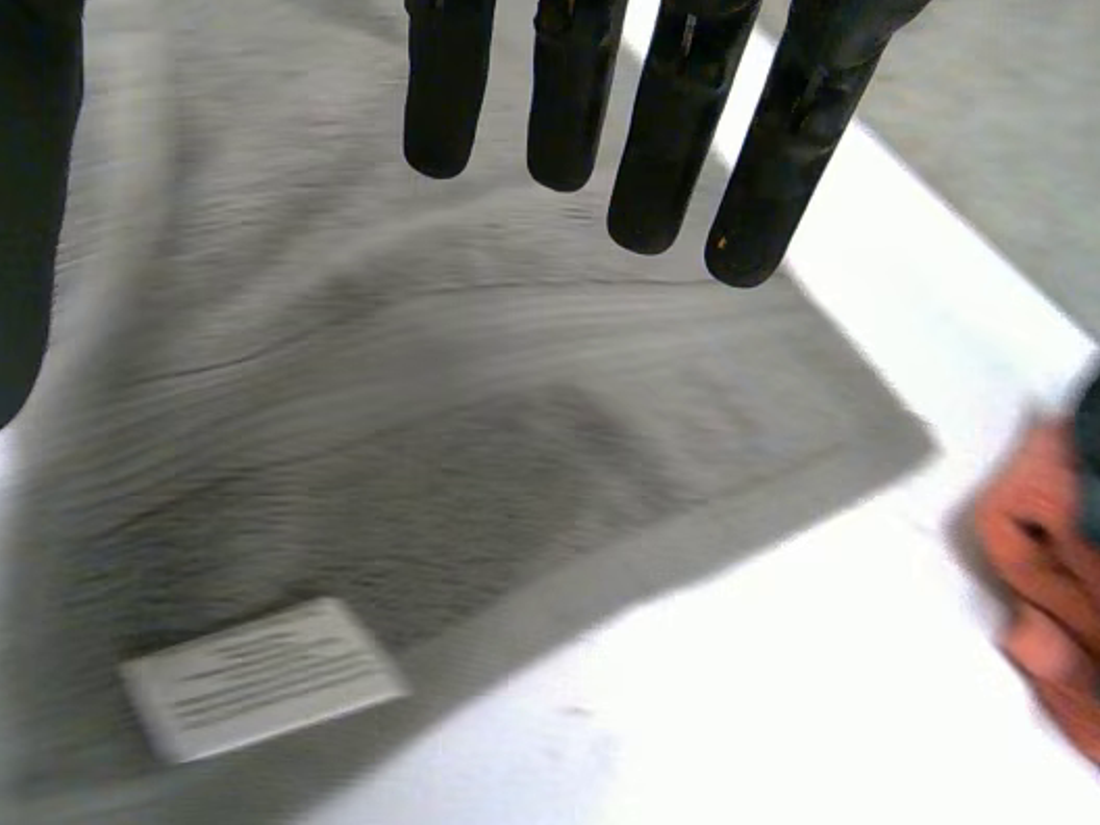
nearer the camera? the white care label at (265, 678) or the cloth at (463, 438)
the white care label
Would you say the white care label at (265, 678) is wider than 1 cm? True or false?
true
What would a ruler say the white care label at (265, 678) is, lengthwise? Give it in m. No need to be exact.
0.05 m
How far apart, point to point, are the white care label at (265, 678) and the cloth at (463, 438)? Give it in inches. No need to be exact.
4 in
